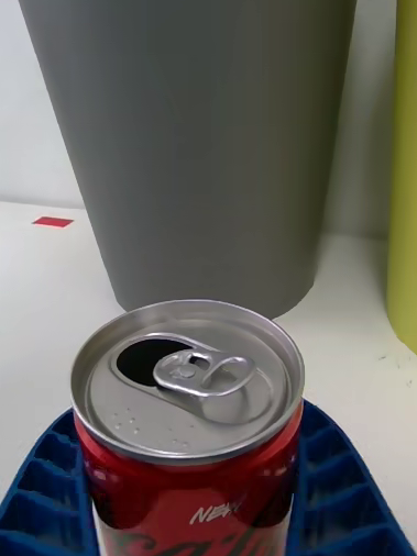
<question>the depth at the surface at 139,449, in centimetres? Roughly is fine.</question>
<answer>8 centimeters</answer>
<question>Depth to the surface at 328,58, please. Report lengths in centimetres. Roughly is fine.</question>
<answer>22 centimeters</answer>
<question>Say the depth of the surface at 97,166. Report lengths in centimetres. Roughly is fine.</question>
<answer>23 centimeters</answer>
